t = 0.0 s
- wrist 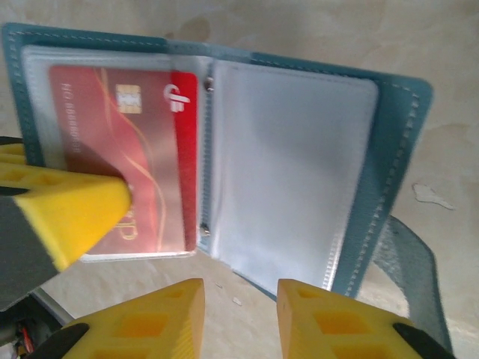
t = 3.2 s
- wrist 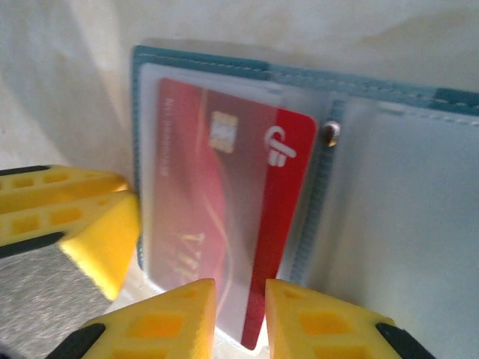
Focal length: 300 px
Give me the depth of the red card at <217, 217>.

9.7 cm.

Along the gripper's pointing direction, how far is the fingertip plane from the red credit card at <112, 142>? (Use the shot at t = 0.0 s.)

4.7 cm.

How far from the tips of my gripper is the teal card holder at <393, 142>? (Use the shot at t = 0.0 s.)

6.4 cm.

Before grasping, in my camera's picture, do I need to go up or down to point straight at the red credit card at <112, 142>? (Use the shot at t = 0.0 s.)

Up.

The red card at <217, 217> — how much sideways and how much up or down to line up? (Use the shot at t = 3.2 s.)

0.8 cm left; 2.0 cm up.

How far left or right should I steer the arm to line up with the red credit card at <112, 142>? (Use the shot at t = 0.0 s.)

5.3 cm left.

